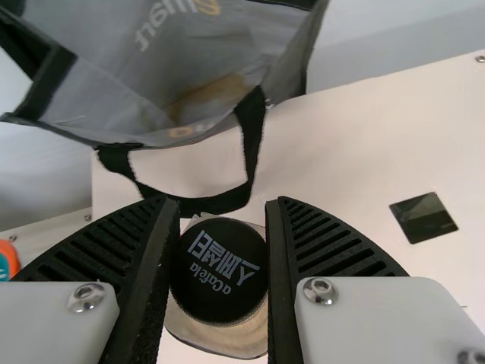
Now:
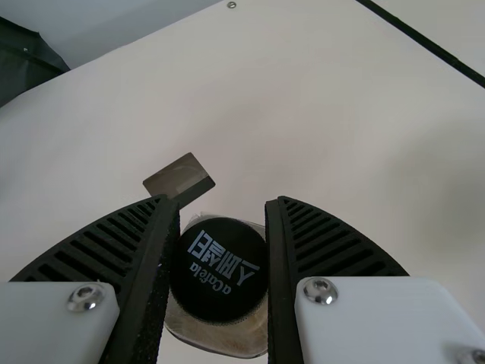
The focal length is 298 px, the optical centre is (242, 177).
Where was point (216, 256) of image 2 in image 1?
moved
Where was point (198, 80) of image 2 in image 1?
[444, 126]
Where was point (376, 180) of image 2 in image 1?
out of view
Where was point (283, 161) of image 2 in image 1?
out of view
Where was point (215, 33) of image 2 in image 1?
[462, 85]
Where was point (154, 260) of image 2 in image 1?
on the gripper
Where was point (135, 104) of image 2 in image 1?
[383, 134]
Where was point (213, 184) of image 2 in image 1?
[457, 228]
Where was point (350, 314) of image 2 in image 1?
on the gripper
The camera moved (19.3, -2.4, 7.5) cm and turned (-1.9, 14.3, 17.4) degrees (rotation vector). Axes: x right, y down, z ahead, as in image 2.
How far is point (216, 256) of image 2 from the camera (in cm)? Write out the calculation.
In image 1: it moved, so can't triangulate
Estimated depth: about 10.7 cm
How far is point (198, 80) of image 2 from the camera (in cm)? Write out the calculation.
In image 1: (444, 126)
Lens distortion: small
Corrected for the turn = (444, 126) rotated by (1.9, -14.3, -17.4) degrees = (329, 81)
Shift in x = 329 - 198 = 131 px
Pixels from centre = 329 - 242 = 87 px
Depth = (focal length * move right - pixels from centre * move ahead) / shift = (298 * 19.3 - 87 * 7.5) / 131 = (5751.4 - 652.5) / 131 = 5098.9 / 131 = 38.9 cm
